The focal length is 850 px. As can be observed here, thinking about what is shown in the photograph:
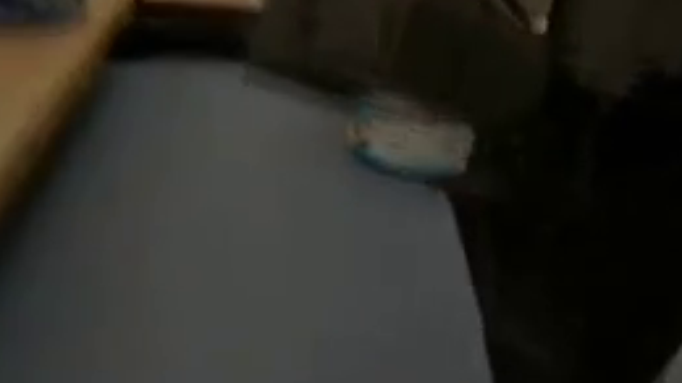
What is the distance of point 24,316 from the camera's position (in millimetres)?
304

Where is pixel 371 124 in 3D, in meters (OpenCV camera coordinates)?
(0.016, -0.031, 0.424)

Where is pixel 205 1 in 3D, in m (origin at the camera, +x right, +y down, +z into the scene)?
(-0.081, -0.118, 0.584)

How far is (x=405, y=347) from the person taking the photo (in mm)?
295

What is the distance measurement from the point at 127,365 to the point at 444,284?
0.12 metres

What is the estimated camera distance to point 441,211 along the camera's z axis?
389 mm

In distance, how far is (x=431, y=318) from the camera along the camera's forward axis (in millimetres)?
311

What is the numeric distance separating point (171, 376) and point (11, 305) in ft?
0.23

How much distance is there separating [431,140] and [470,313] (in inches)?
4.74

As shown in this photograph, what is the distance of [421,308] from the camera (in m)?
0.32

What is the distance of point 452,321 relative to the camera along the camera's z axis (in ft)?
1.02

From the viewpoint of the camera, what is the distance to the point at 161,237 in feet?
1.17

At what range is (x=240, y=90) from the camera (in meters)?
0.51

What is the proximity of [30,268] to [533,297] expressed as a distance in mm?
215

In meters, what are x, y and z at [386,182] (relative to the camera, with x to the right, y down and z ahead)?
(0.023, -0.004, 0.413)

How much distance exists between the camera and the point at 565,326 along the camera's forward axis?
17.7cm

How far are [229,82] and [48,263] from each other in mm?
210

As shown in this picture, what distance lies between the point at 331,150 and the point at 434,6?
29.3 cm
